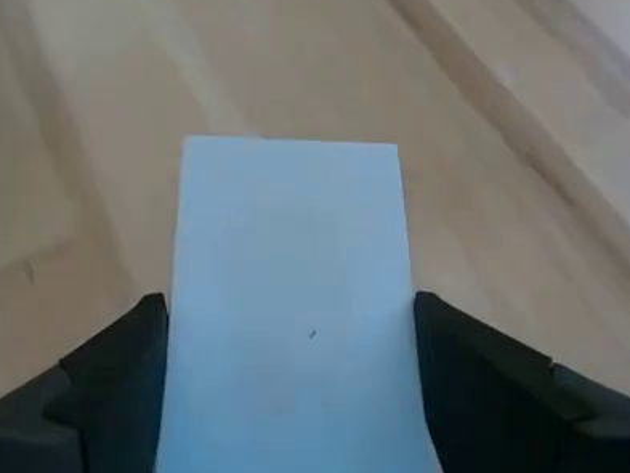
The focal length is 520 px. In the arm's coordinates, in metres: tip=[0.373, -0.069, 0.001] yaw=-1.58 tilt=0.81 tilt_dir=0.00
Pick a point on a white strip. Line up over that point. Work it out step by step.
White strip: pixel (295, 443)
Where the gripper would land: (282, 357)
Gap right in the image ≈ 0.003 m
Gap up in the image ≈ -0.020 m
Image right, in the arm's axes = (cos(yaw), sin(yaw)) = (cos(-1.58), sin(-1.58)) = (-0.009, -1.000)
Image up, in the arm's axes = (-sin(yaw), cos(yaw)) = (1.000, -0.009)
Move = gap right × image right + gap up × image up = 0.003 × (-0.009, -1.000) + (-0.020) × (1.000, -0.009) = (-0.020, -0.003) m
Target = tip + move = (0.373, -0.069) + (-0.020, -0.003) = (0.353, -0.072) m
Distance to move = √((-0.020)² + (-0.003)²) = 0.02022 m
Lined up already (within 0.02 m)? 0.02022 ≥ 0.02, so no
